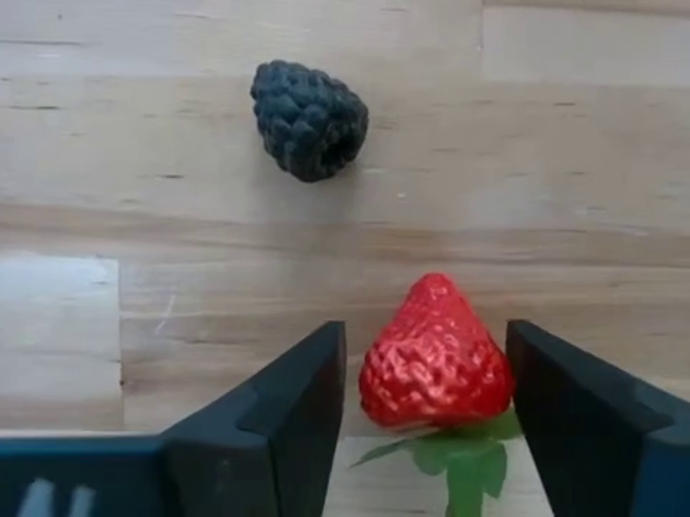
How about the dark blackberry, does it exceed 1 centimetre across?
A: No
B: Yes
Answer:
B: Yes
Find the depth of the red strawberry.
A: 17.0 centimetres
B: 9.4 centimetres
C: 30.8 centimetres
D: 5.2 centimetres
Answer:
B: 9.4 centimetres
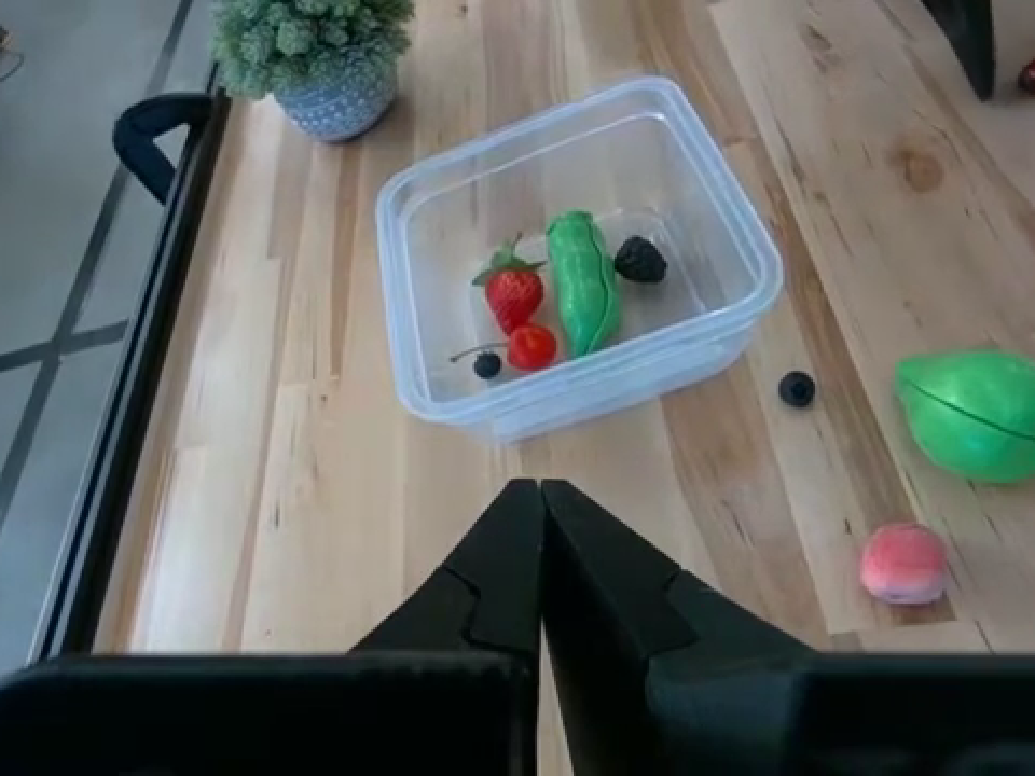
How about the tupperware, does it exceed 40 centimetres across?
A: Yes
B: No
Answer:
B: No
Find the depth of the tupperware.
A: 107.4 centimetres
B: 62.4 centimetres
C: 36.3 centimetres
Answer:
C: 36.3 centimetres
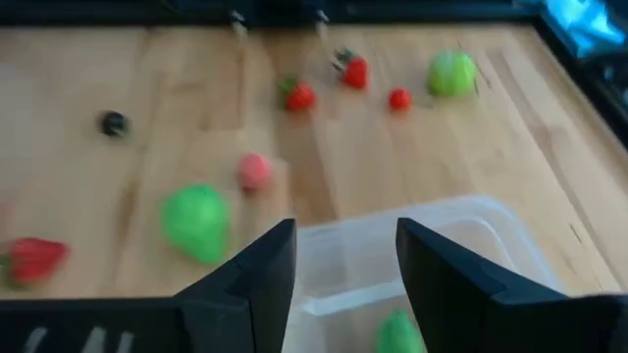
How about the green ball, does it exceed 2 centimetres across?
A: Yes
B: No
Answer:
A: Yes
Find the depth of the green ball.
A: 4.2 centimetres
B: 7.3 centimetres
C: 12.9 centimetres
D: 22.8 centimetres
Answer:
D: 22.8 centimetres
